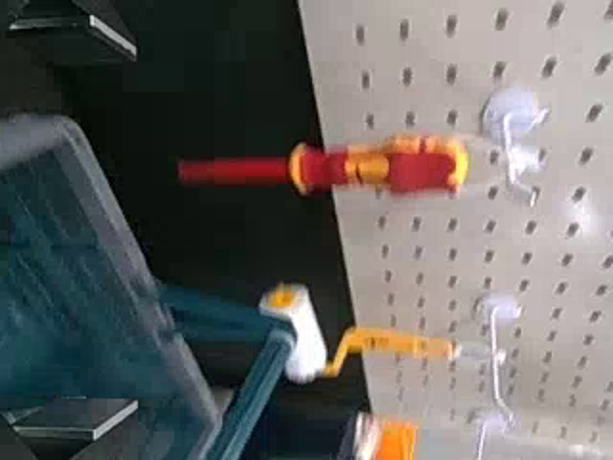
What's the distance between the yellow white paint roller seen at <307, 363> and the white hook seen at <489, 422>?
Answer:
0.238 m
